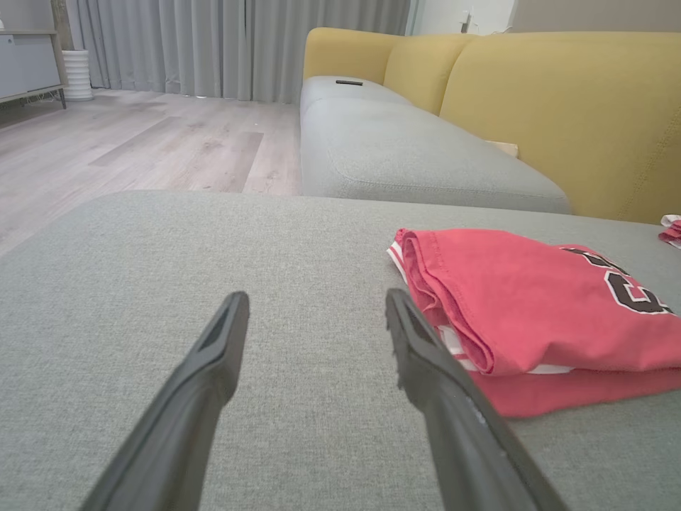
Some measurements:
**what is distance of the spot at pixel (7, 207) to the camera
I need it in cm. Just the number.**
108

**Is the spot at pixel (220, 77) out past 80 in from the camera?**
Yep.

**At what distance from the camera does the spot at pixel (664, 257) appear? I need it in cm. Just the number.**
44

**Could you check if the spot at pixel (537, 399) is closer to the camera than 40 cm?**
Yep.

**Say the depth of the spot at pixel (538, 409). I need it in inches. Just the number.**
8

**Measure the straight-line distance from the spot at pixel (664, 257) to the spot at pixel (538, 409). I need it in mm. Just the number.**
369

